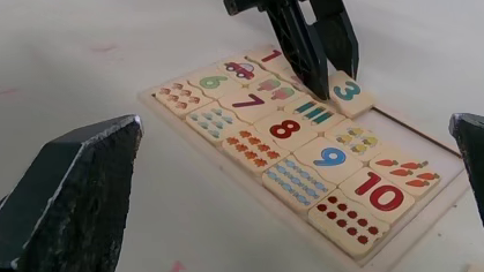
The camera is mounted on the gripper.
Query: Pushing the tile seen at (x=339, y=218) leftward: does that bring it nearer the image centre?
1. no
2. yes
Result: 2
Query: Compared with the right side of the image, does the left side show less or more of the tile seen at (x=339, y=218)?
1. less
2. more
Result: 1
